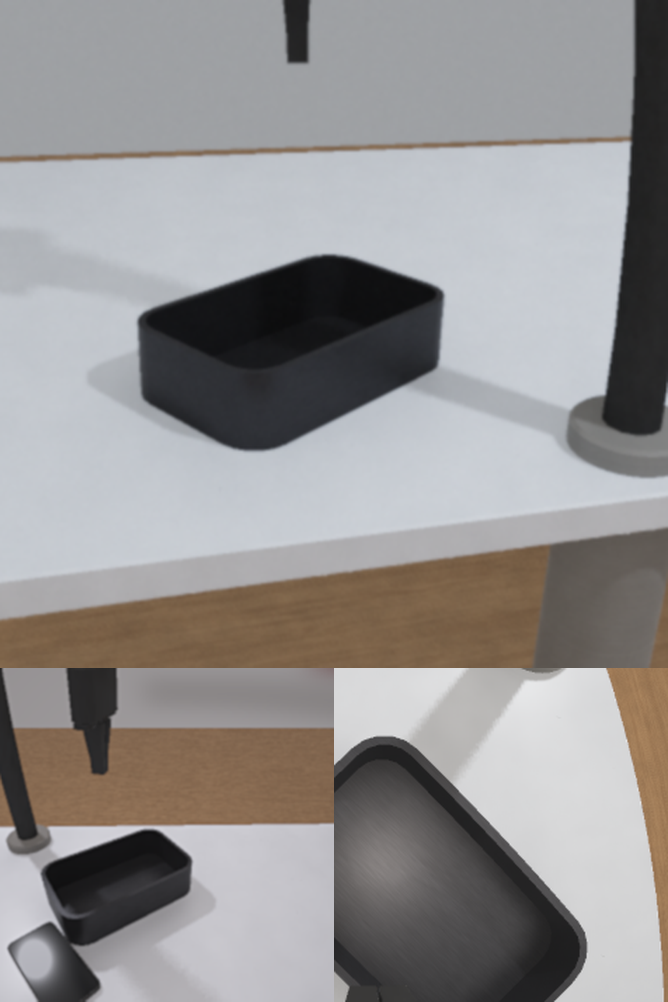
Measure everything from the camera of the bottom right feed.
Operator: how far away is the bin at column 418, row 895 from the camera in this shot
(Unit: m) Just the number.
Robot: 0.38
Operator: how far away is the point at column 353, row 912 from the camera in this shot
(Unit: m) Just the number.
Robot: 0.36
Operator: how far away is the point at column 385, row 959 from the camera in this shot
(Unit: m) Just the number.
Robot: 0.37
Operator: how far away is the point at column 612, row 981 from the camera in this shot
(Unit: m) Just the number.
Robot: 0.43
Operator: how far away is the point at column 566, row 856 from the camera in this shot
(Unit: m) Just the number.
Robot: 0.42
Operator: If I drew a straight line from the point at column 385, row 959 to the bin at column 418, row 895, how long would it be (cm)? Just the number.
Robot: 6
